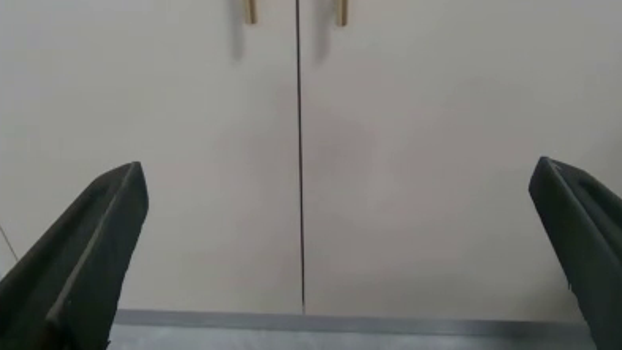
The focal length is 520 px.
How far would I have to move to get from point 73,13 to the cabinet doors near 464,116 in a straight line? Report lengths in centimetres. About 41 cm.
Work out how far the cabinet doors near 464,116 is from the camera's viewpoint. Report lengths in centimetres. About 57 cm from the camera.
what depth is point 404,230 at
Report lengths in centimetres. Somewhere near 68 cm.
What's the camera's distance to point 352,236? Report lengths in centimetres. The camera is 69 cm from point 352,236.
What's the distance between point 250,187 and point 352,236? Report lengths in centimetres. roughly 15 cm
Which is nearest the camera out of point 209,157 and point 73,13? point 73,13
